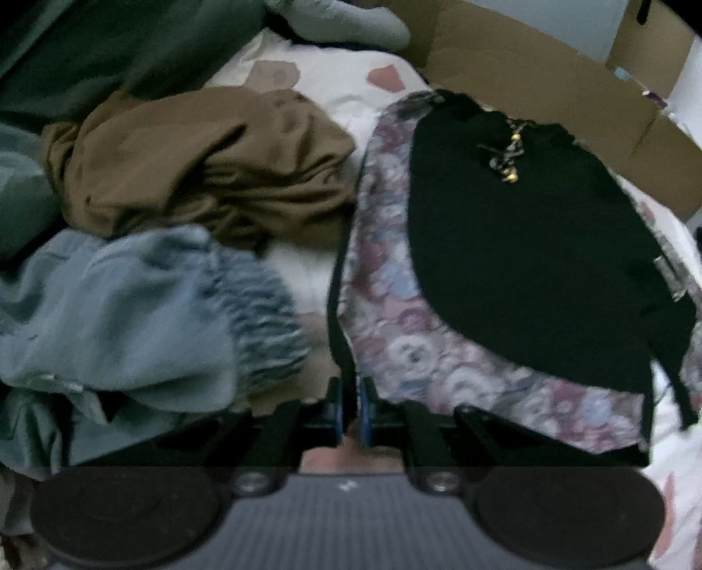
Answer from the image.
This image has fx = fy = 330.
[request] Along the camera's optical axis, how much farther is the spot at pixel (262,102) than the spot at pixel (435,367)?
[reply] 53 mm behind.
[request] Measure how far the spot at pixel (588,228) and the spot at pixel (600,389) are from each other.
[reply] I get 235 mm.
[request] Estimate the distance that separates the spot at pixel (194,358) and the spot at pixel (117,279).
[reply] Somewhere around 51 mm.
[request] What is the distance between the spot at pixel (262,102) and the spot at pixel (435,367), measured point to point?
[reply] approx 304 mm
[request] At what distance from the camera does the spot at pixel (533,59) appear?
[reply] Estimated at 452 mm.
